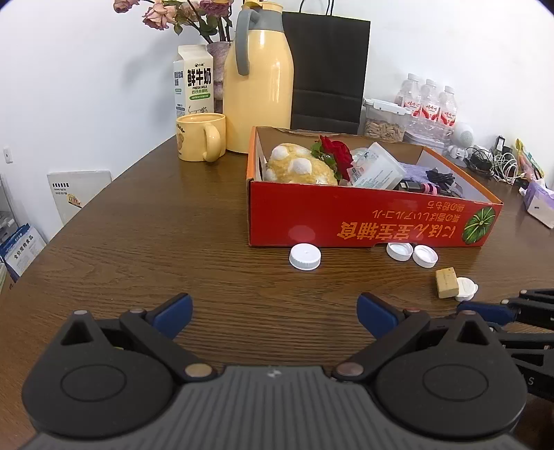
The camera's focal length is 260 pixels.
Any idea how far the surface at (333, 56) is from the surface at (397, 29)?
Answer: 10.0 inches.
how far is it the surface at (297, 338) to the surface at (207, 74)
Answer: 21.5 inches.
The surface at (397, 29) is it farther from camera than the surface at (150, 114)? True or false?
Answer: False.
Give me the range from the camera to the surface at (283, 361).
Answer: 6.3 inches.
